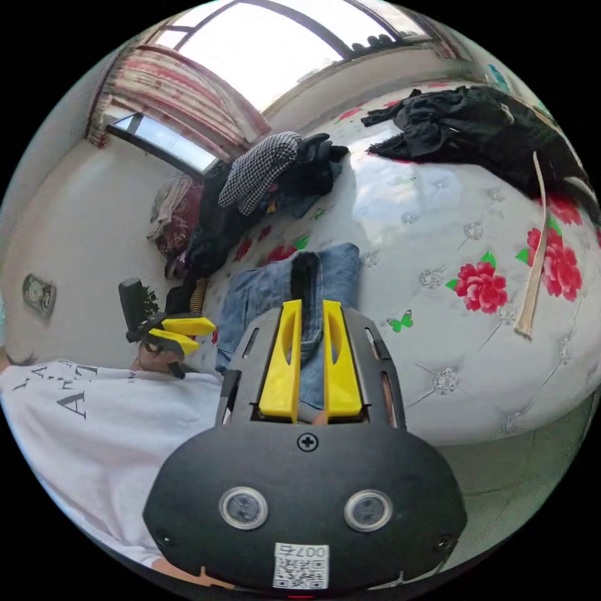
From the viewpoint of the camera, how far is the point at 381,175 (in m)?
0.402

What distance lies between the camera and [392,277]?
0.302m

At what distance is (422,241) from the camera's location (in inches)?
10.96

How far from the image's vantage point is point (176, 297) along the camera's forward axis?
101.7 cm

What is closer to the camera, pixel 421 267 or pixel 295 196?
pixel 421 267

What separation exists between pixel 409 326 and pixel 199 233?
119.9 cm

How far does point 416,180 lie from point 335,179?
32.3cm

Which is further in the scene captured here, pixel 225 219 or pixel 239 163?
pixel 225 219

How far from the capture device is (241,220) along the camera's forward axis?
0.887 m

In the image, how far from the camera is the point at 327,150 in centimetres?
49.7

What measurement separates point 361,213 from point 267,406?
1.571ft

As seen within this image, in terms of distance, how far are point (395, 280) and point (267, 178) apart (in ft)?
1.789

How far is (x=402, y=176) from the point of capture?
349 mm

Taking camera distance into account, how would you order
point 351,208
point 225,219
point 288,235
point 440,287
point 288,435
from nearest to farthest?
point 288,435 < point 440,287 < point 351,208 < point 288,235 < point 225,219

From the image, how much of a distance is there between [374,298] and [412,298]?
7.1 centimetres

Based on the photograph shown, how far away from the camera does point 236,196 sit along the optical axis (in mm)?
566

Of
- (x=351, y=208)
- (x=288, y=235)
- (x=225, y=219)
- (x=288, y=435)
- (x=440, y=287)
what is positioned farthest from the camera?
(x=225, y=219)

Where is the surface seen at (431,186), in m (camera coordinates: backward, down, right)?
(-0.283, -0.280, 0.312)

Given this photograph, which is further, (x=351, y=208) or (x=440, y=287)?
(x=351, y=208)

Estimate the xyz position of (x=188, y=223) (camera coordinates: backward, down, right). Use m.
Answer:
(-1.443, -0.826, -1.102)

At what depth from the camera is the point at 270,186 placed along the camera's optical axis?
55.5 cm

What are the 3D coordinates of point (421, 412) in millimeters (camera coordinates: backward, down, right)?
(-189, 152, 176)

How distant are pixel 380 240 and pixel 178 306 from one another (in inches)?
46.34
